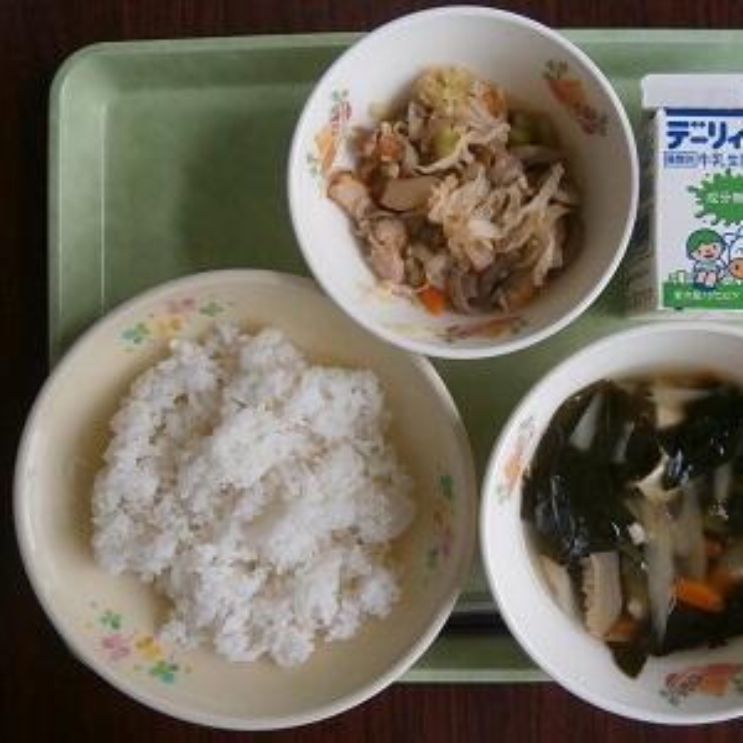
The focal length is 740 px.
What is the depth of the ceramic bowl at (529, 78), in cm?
29.4
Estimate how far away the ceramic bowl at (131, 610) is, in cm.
29.6
